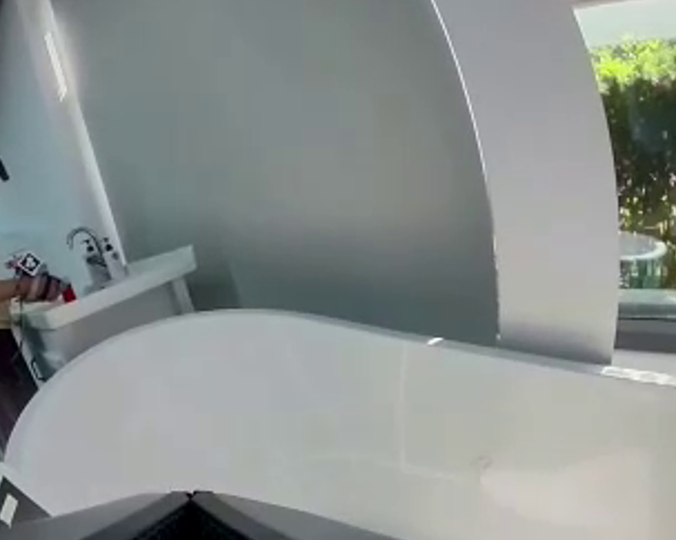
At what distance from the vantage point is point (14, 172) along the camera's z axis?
1.674 meters

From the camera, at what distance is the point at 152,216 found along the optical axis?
126.7cm

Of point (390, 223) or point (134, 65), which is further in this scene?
point (134, 65)

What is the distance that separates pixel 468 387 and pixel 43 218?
2308 millimetres

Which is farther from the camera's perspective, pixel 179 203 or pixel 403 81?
pixel 179 203

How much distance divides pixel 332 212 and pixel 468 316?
41.9 centimetres

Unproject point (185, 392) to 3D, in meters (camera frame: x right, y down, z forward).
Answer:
(-0.333, 0.279, 0.672)

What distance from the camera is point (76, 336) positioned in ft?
2.139

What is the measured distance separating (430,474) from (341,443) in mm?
210

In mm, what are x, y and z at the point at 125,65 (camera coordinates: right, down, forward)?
(-749, -865, 1079)

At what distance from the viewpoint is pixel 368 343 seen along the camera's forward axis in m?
0.722

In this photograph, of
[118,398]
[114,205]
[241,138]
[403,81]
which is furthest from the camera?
[114,205]

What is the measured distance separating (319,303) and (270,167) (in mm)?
418

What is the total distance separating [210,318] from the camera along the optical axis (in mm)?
793

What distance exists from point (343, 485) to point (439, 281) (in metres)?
0.536

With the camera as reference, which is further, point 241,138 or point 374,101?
point 241,138

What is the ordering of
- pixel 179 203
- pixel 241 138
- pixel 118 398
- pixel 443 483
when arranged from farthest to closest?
pixel 179 203
pixel 241 138
pixel 443 483
pixel 118 398

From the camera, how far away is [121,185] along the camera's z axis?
4.304 feet

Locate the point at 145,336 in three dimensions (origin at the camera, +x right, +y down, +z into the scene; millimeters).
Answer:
(-441, 151, 683)

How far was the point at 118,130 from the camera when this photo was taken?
1.207 metres

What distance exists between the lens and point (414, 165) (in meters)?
0.801

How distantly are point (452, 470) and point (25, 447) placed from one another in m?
0.803

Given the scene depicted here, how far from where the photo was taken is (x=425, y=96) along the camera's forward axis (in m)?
0.748
